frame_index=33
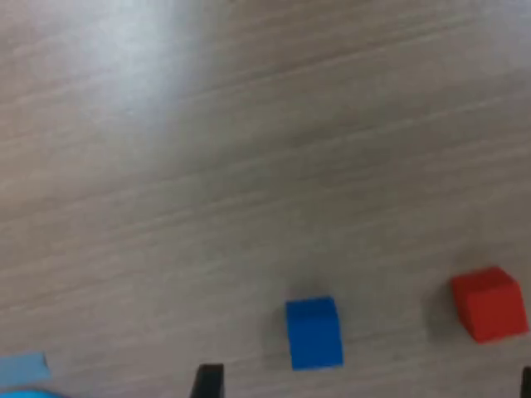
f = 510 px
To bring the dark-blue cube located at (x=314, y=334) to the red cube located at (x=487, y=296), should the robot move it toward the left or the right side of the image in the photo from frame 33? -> right
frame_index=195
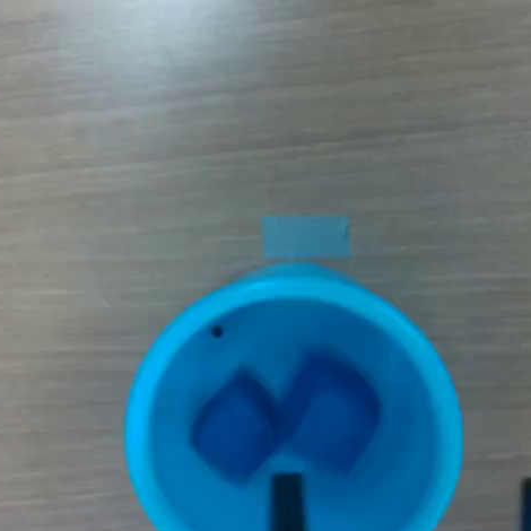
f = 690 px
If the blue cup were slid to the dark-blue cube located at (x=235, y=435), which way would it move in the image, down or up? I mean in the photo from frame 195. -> down
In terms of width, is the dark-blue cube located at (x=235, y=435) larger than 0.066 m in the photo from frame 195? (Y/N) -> N
